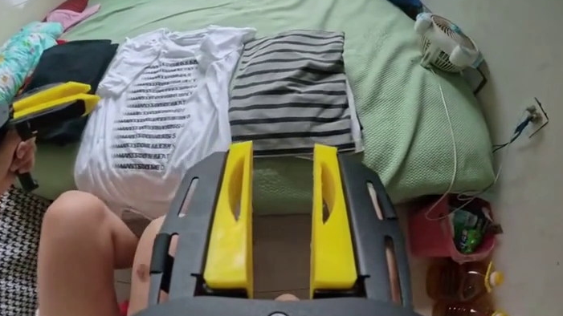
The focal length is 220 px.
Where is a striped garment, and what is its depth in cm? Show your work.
Position in the image: (291, 93)
Edges: (230, 99), (350, 88)
Apparent size = sqrt((350 - 230)**2 + (99 - 88)**2) = 121 px
Real size ~ 31.2 cm
Depth = focal length * real size / apparent size = 220 * 31.2 / 121 = 56.7 cm
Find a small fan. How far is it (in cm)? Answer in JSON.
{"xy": [443, 45], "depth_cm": 62.8}
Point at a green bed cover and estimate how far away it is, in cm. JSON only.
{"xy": [409, 144], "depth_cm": 56.2}
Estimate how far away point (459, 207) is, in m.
0.657
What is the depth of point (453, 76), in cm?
72.5
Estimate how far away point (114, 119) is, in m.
0.556
